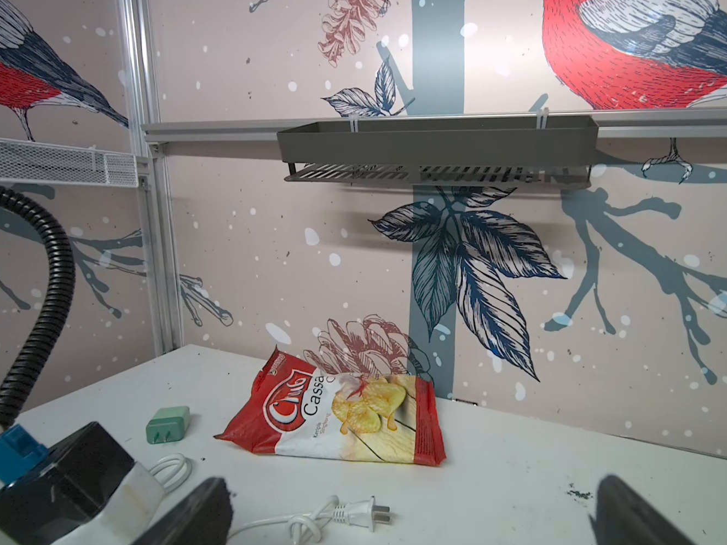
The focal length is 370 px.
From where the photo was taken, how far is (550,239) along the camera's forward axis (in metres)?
0.54

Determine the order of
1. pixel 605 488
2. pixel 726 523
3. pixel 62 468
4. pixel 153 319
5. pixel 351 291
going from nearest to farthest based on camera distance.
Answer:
pixel 605 488
pixel 62 468
pixel 726 523
pixel 351 291
pixel 153 319

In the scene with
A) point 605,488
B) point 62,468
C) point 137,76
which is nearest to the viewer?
point 605,488

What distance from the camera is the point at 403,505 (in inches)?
15.69

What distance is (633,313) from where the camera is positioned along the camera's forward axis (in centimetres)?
49.6

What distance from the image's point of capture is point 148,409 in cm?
61.1

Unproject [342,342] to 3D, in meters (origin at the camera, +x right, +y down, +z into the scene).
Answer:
(-0.034, 0.127, 0.721)

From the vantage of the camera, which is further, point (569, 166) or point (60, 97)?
point (60, 97)

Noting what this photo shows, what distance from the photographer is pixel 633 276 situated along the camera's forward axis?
490mm

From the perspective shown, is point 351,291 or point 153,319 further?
point 153,319

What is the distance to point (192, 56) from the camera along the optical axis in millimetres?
762

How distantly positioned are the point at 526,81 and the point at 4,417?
2.002 feet

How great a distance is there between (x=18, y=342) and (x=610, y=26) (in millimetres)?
999

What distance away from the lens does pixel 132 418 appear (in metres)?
0.59

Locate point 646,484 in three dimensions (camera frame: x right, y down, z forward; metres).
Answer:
(0.347, 0.244, 0.401)

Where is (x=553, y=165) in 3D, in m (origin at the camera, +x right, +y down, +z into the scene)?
(0.210, -0.109, 0.382)

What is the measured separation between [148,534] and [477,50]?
2.070 ft

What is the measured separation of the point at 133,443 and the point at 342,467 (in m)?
0.28

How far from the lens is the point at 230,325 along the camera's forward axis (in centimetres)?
83.2

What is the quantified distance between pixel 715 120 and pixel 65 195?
98.9 cm

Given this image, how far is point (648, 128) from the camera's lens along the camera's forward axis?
1.403 feet

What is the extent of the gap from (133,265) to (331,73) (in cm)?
54.1

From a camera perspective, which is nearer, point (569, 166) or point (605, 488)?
point (605, 488)
